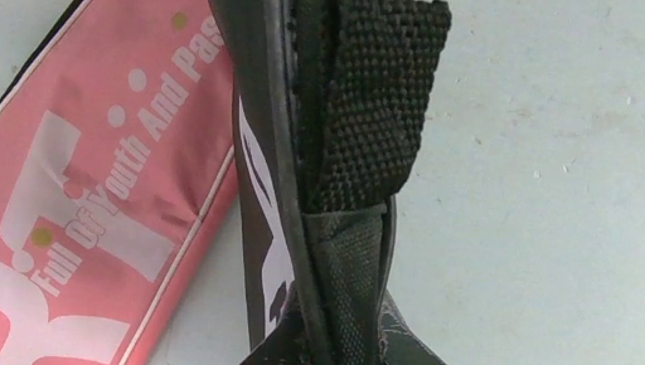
Has the spot at pixel (620, 96) got more than 30 centimeters of space between it and the camera? Write 1 for yes and 0 for no.
Answer:
0
Distance from the spot at pixel (155, 49) to the spot at pixel (195, 342), in centimeters?
Answer:
16.8
depth of the spot at pixel (150, 306)
Answer in centimeters.
Answer:
32.0
For the spot at pixel (155, 49) and the spot at pixel (281, 335), whose distance to the camera is larger?
Answer:
spot at pixel (155, 49)
How far does the spot at pixel (348, 239) sit from the spot at pixel (78, 78), in centimeters?
Answer:
27.9
camera to the spot at pixel (195, 342) distance pls
Answer in centimeters.
Answer:
32.4
